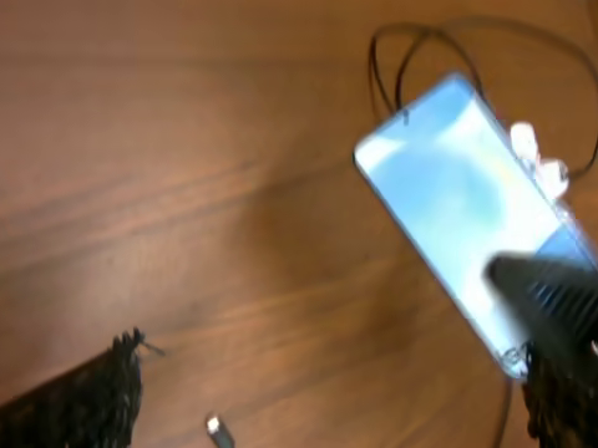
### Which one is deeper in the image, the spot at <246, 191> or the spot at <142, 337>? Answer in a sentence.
For the spot at <142, 337> versus the spot at <246, 191>, the deeper object is the spot at <246, 191>.

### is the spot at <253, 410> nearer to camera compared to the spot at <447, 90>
no

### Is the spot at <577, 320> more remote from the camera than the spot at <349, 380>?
no

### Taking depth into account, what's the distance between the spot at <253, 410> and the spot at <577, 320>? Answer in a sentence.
A string stretched from the spot at <253, 410> to the spot at <577, 320> would measure 9.5 inches.

